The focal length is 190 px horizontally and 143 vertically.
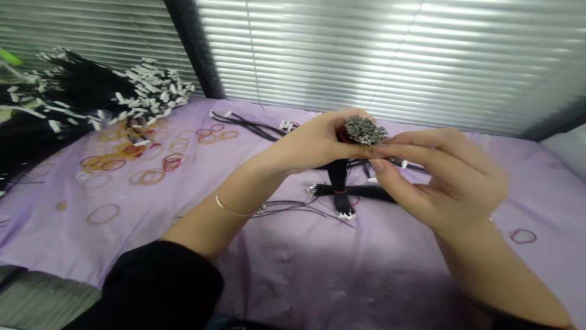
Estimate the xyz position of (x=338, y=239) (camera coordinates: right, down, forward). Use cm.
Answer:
(7.6, 16.1, 32.8)

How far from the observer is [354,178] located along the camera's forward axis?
412 millimetres

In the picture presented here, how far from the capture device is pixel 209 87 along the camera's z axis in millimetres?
580

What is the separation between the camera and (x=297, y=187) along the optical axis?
39.2 cm

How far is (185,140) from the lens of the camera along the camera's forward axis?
0.47 m

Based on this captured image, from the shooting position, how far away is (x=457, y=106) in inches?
19.76

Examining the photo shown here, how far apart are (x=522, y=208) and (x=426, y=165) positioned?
0.46 metres

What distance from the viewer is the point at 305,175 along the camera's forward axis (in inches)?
16.29

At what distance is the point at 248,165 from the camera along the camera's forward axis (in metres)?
0.18

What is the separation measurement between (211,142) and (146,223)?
0.25m

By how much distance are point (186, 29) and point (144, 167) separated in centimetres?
45.6

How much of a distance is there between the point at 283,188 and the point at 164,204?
0.22m

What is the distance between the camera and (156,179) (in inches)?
15.57

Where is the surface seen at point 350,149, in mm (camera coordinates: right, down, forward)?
(51, -19, 164)

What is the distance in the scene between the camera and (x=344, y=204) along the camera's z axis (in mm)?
350

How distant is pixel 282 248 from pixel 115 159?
440 mm

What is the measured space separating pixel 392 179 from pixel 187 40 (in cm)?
64.0

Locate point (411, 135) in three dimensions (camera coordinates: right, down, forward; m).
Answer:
(0.091, -0.030, 0.137)
